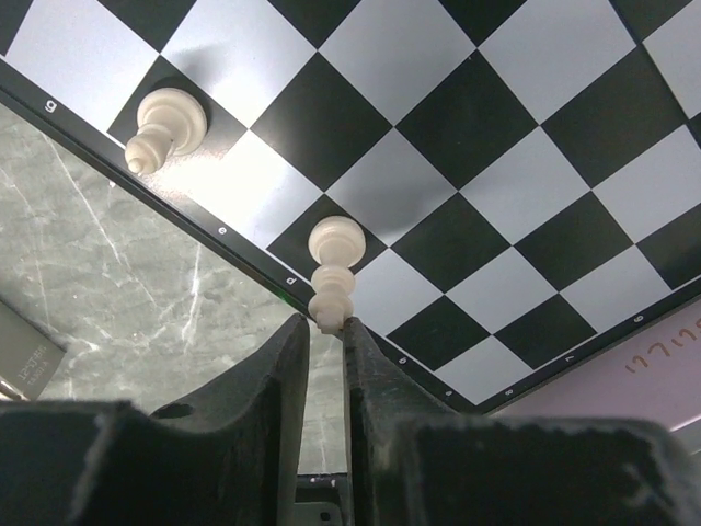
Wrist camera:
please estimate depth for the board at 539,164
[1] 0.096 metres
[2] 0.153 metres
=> [2] 0.153 metres
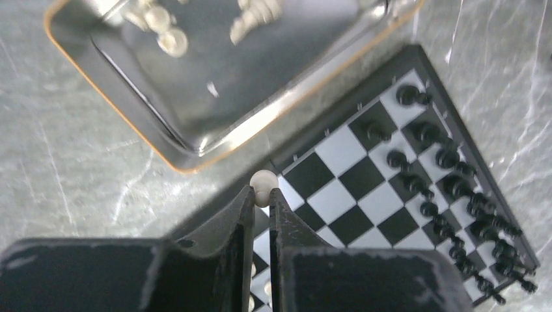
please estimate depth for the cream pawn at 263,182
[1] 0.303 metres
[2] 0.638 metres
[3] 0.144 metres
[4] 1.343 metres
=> [3] 0.144 metres
